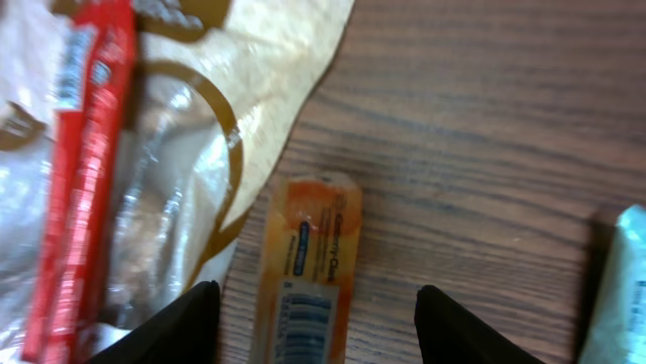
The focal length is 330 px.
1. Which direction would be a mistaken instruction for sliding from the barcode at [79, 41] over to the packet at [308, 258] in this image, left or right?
left
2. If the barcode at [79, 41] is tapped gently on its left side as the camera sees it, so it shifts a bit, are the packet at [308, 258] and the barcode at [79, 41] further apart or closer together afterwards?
closer together
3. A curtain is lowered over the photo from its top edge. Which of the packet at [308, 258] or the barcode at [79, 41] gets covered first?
the barcode
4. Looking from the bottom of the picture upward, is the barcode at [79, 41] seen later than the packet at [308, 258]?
yes
